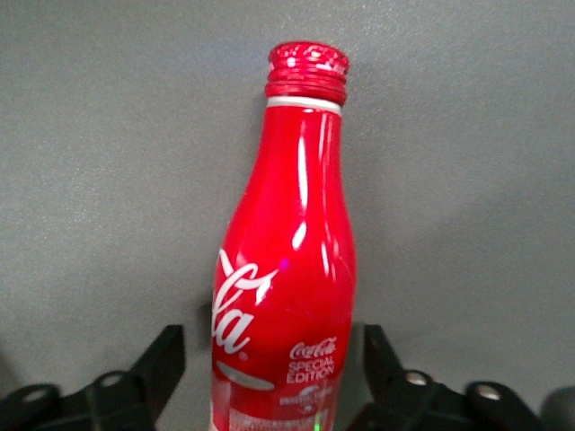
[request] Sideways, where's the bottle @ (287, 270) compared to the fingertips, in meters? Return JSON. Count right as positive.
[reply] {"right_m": 0.009}
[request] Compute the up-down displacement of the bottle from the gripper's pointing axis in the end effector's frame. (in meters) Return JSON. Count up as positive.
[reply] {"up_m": 0.043}
